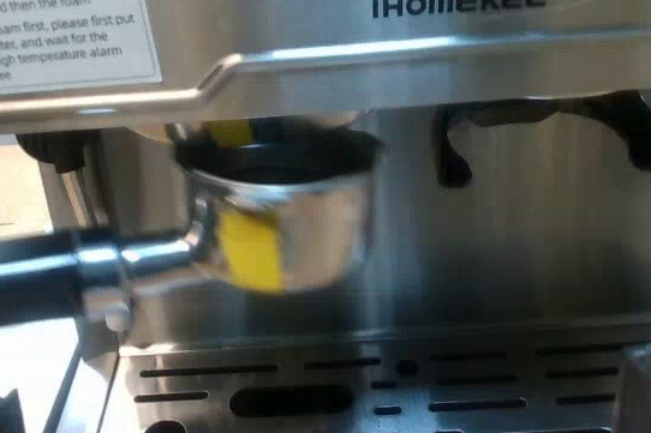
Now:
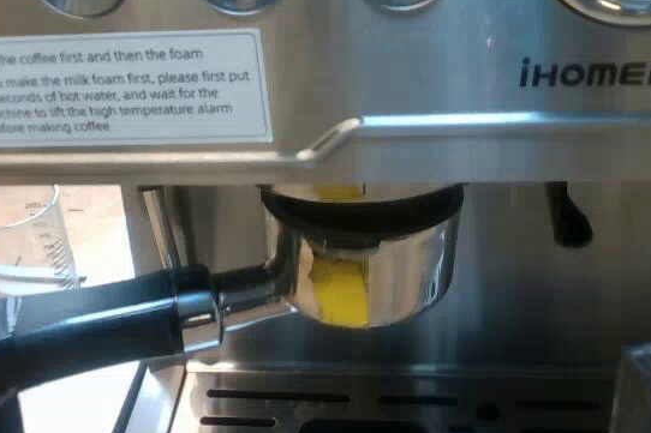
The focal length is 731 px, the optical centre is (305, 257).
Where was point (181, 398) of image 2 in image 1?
[115, 381]
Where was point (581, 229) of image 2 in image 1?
[462, 171]
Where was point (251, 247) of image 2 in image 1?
[173, 226]
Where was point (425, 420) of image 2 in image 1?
[349, 380]
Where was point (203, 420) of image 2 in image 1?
[137, 398]
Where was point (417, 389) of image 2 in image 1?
[341, 353]
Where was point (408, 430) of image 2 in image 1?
[335, 391]
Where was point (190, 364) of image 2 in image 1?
[122, 349]
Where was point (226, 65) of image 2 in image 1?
[112, 9]
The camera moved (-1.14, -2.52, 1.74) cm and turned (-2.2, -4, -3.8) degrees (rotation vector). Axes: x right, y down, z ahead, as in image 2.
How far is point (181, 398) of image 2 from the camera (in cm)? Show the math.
Same point in image 1: (115, 381)
Lens distortion: small
With the camera's turn undone = (115, 381) rotated by (2.2, 4, 3.8) degrees = (163, 340)
Parallax in y = 340 - 398 = -58 px
Pixels from centre = 340 - 257 = 83 px
Depth = (focal length · move down - pixels from centre · move ahead) / parallax = (731 · (-2.52) - 83 · 1.74) / (-58) = (-1842.12 - 144.42) / (-58) = -1986.54 / (-58) = 34.3 cm
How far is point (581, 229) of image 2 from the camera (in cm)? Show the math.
Same point in image 1: (462, 171)
Lens distortion: small
With the camera's turn undone = (462, 171) rotated by (2.2, 4, 3.8) degrees = (524, 153)
Parallax in y = 153 - 229 = -76 px
Pixels from centre = 153 - 257 = -104 px
Depth = (focal length · move down - pixels from centre · move ahead) / parallax = (731 · (-2.52) - (-104) · 1.74) / (-76) = (-1842.12 - (-180.96)) / (-76) = -1661.16 / (-76) = 21.9 cm
